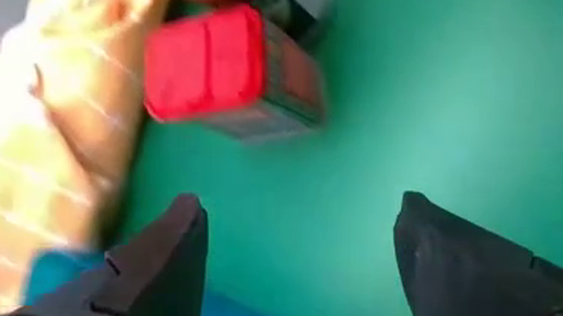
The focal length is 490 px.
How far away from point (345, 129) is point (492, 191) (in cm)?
7.7

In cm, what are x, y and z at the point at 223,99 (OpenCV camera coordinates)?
(-2.5, -2.5, 20.3)

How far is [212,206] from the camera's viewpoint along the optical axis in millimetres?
295

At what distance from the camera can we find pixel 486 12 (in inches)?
9.46

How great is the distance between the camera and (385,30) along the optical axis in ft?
0.859

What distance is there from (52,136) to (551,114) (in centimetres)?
27.0

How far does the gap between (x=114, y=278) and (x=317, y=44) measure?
231 millimetres

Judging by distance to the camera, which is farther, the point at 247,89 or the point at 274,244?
the point at 274,244

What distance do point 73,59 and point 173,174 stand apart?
96mm

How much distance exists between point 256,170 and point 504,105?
0.437ft

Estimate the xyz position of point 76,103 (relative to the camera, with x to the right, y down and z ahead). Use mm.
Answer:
(-129, -34, 299)

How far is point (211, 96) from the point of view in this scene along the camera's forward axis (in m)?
0.205

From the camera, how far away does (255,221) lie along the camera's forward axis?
0.281 m

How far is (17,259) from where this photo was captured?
0.958ft

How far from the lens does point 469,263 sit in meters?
0.076

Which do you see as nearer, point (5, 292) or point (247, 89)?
point (247, 89)

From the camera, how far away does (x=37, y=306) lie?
0.060 metres

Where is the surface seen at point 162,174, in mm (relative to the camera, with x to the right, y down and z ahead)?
(-77, 11, 315)

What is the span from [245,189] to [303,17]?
10.3 centimetres

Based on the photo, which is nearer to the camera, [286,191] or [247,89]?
[247,89]

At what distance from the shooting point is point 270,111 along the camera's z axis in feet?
0.726
